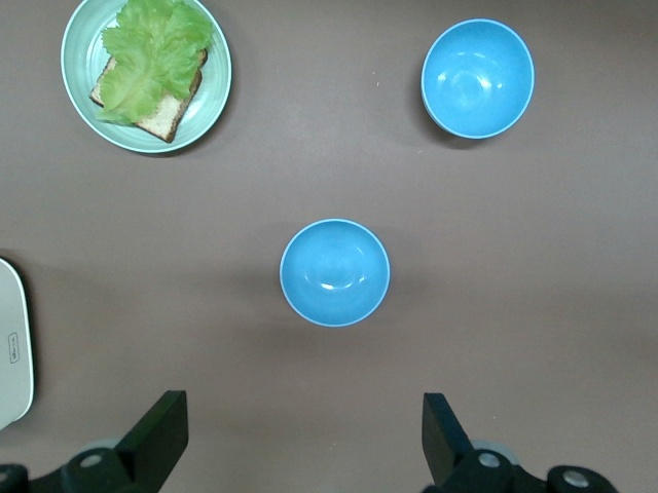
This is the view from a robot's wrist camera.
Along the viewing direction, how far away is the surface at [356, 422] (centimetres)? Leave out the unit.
57.2
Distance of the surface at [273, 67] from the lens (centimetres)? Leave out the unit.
49.7
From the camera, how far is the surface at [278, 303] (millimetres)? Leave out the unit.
542
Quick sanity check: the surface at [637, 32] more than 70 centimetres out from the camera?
no
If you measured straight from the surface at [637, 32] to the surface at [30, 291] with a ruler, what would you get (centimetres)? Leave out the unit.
86.0
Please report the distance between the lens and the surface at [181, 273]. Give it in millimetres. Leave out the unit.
532
